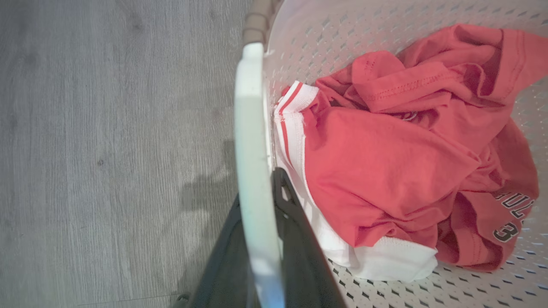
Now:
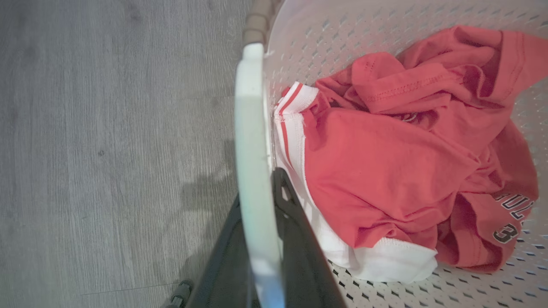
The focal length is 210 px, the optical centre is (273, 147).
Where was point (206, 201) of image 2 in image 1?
[206, 212]
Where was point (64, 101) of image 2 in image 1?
[64, 109]
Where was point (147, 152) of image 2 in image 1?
[147, 162]
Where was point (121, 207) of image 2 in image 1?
[120, 217]
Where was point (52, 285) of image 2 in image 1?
[49, 295]
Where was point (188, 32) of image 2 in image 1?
[189, 42]
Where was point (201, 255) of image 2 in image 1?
[199, 266]
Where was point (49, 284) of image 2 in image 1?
[46, 293]
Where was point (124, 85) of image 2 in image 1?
[125, 94]
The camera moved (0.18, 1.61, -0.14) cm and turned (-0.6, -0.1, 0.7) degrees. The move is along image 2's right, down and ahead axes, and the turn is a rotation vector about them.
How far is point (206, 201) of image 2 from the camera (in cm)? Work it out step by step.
Match in image 1: (206, 212)
Lens distortion: small
Without the rotation = (206, 212) rotated by (0.6, 0.1, -0.7) degrees = (207, 210)
Shift in y = 210 - 201 = 9 px, too small to triangulate
Depth by eye ~ 36.1 cm
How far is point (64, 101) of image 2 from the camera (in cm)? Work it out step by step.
Match in image 1: (64, 109)
Lens distortion: too large to triangulate
Depth by eye ~ 35.0 cm
